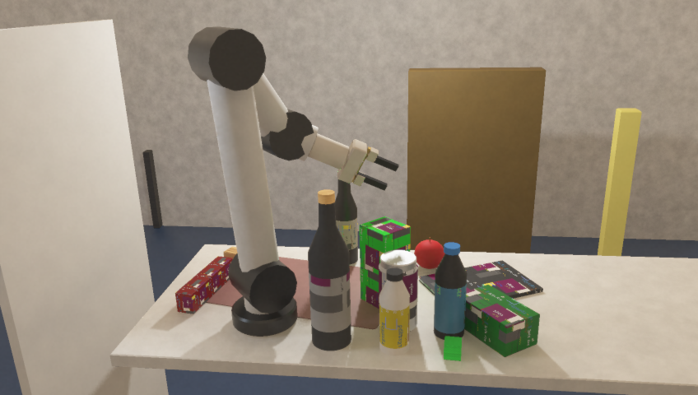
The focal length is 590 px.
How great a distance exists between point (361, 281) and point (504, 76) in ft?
4.371

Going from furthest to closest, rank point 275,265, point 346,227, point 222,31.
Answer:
1. point 346,227
2. point 275,265
3. point 222,31

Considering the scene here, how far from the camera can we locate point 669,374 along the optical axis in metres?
1.008

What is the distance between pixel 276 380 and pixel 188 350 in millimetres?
1409

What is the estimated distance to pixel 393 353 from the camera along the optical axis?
107.8cm

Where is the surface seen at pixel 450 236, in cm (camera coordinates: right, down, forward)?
(43.6, 16.8, 251.8)

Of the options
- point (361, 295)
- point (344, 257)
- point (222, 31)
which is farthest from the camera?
point (361, 295)

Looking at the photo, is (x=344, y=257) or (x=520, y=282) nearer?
(x=344, y=257)

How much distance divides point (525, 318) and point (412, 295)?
20.9cm

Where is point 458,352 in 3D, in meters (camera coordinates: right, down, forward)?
(0.197, 0.278, 1.053)

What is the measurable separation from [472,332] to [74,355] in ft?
2.824

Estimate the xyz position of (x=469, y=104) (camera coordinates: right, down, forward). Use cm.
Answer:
(47.8, -36.7, 232.3)

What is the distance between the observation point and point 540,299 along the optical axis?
126.0 centimetres

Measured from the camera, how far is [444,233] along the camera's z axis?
2516 millimetres

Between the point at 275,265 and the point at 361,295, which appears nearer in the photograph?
the point at 275,265

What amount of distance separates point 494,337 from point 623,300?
361 millimetres

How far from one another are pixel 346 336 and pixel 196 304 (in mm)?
347

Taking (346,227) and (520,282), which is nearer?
(520,282)

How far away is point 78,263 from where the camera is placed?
1297 millimetres

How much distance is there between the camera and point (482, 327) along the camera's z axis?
110.5cm

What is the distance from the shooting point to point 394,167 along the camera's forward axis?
1.263 m

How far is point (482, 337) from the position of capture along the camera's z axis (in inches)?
43.73

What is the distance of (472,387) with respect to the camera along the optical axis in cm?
237.0
